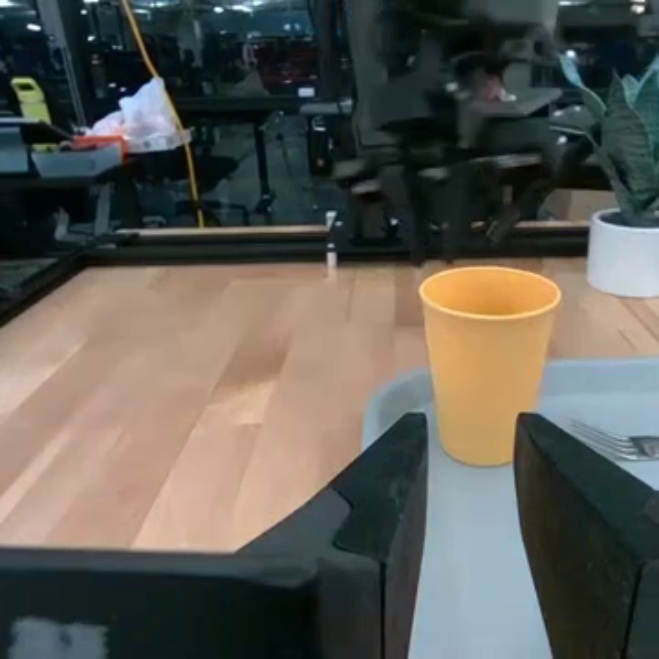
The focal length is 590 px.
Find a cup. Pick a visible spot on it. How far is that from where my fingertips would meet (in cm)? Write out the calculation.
Where the fingertips would meet: pixel (470, 439), depth ≈ 11.0 cm
Cup: pixel (487, 363), depth ≈ 34.3 cm
Ahead = object depth - fingertip depth = 34.3 - 11.0 = 23.3 cm
Right of the fingertips ≈ 3.2 cm
Down from the fingertips ≈ -0.3 cm
Straight-line distance = √(ahead² + right² + down²) = √(23.3² + 3.2² + (-0.3)²) = 23.5 cm
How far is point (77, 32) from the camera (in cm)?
257.4
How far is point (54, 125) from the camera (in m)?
1.983
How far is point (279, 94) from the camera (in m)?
3.178
